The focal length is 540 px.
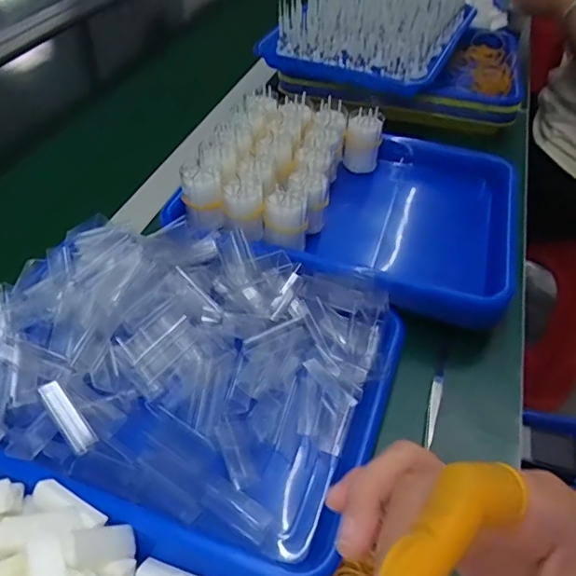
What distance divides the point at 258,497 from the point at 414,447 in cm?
18.5

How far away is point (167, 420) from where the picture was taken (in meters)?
0.400

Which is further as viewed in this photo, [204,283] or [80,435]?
[204,283]

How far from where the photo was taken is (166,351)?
0.425 metres

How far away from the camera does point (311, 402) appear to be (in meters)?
0.417

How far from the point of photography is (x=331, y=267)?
1.572 feet

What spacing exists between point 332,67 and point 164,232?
0.408 metres

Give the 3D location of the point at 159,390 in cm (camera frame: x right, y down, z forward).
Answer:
(-9.9, 7.9, 41.6)

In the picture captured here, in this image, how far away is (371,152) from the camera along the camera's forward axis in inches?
24.64

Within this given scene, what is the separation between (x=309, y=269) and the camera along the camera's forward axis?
0.473 m

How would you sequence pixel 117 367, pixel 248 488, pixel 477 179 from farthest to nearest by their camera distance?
pixel 477 179
pixel 117 367
pixel 248 488

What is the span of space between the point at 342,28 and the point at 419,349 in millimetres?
508

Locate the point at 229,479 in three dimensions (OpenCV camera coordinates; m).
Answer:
(-0.040, 0.132, 0.371)

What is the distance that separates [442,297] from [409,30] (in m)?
0.534

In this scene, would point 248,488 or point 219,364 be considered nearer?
point 248,488

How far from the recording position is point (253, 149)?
547mm

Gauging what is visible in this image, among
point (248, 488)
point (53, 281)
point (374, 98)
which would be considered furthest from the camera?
point (374, 98)

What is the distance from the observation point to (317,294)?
46.3 cm

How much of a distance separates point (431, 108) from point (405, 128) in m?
0.068

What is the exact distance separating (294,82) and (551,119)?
0.597 metres

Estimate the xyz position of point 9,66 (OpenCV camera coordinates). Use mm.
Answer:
(-1053, -838, 2036)

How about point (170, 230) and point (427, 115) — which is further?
point (427, 115)

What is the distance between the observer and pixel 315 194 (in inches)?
20.13
